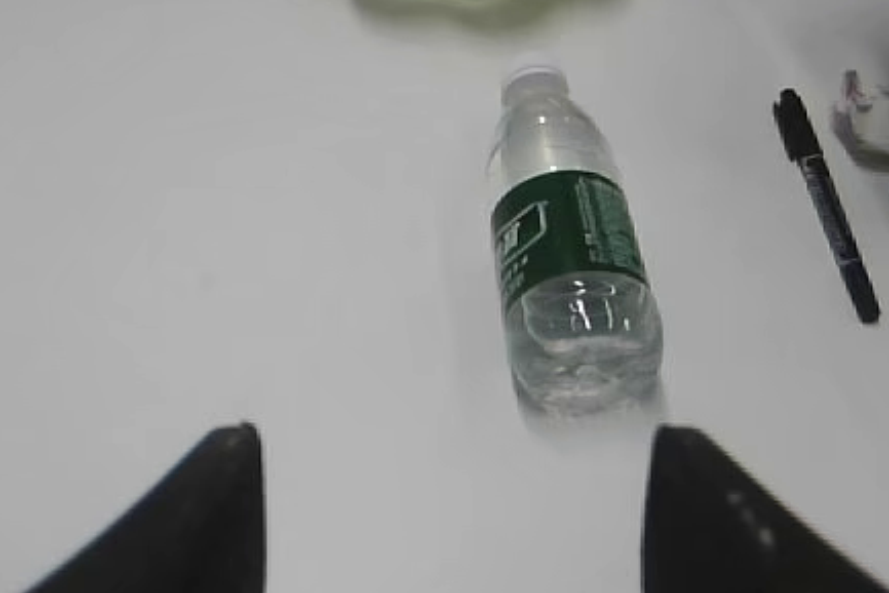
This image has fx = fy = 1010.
Please work out how wide the bottle is. Reply in plain English.
The width of the bottle is 0.055 m.
